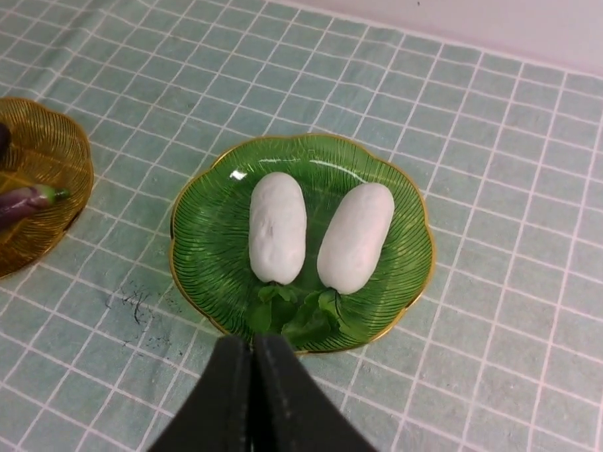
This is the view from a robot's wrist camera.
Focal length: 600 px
The horizontal direction the green plate at pixel x=325, y=320 must move in the image to reach the amber plate at pixel x=46, y=158 is left.
The amber plate at pixel x=46, y=158 is the target; the vertical direction the green plate at pixel x=325, y=320 needs to travel in the image is up.
